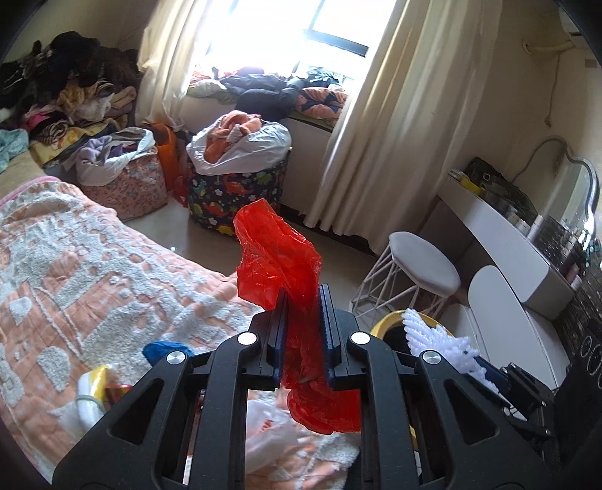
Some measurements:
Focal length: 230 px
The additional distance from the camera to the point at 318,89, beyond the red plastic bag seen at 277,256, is 41 inches.
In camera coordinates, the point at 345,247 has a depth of 59 inches.
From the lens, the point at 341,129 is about 42 inches away.
